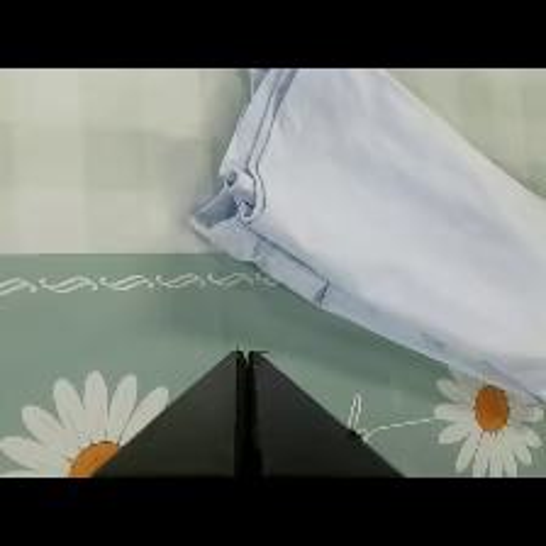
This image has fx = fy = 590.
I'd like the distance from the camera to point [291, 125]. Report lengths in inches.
16.8 in.
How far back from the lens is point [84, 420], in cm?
34.3 cm.
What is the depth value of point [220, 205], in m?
0.397 m.
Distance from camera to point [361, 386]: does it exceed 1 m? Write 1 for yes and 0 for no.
0
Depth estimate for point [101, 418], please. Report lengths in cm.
34.8 cm.
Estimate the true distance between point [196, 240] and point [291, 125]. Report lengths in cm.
11.6 cm.
